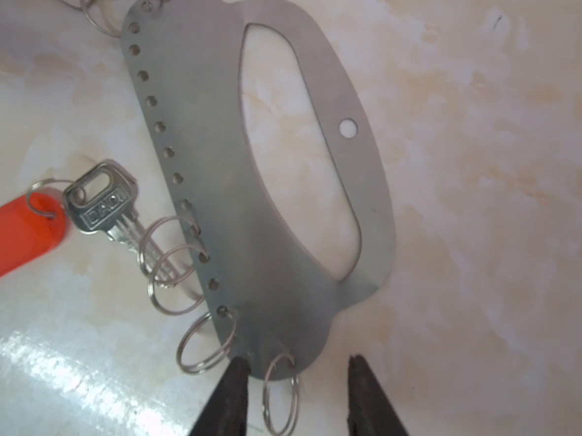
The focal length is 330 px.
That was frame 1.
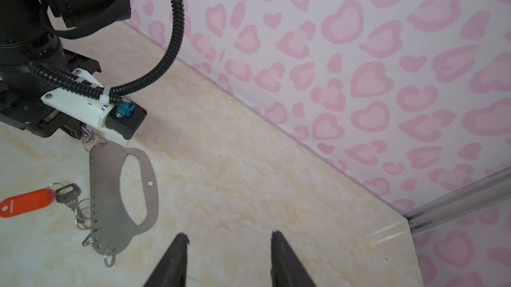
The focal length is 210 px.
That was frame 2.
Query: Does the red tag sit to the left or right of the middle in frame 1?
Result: left
